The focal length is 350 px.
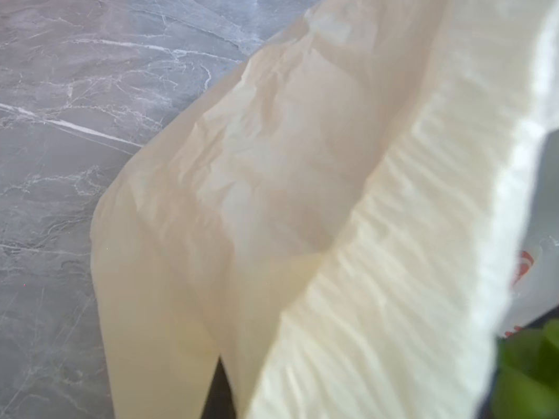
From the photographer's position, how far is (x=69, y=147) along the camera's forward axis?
31.3cm

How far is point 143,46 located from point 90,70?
0.065 meters

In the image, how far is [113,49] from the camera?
0.374 meters

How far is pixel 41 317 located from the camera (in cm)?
25.2

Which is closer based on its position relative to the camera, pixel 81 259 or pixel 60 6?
pixel 81 259

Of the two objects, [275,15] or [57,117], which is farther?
[275,15]

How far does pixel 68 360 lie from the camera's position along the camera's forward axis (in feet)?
0.802

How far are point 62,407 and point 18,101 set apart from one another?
10.77 inches

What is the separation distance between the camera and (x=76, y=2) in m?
0.402

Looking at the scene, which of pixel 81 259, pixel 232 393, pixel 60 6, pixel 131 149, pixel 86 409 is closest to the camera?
pixel 232 393

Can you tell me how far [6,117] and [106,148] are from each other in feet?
0.366

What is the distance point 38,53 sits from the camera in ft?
1.176

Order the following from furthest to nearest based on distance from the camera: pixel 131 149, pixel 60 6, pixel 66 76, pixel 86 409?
pixel 60 6
pixel 66 76
pixel 131 149
pixel 86 409

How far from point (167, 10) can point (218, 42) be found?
0.088 m

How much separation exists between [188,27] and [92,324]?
325mm

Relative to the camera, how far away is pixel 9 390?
0.760 feet

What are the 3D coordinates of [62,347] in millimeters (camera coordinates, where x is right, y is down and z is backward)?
(-154, 90, -247)

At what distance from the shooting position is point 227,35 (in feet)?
1.328

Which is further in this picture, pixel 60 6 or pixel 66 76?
pixel 60 6

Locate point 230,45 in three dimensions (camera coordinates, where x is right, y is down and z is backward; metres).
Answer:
(-0.059, -0.184, -0.398)

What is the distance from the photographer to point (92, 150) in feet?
1.032

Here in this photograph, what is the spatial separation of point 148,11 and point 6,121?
208mm

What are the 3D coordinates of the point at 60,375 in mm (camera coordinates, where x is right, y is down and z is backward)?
(-149, 104, -240)
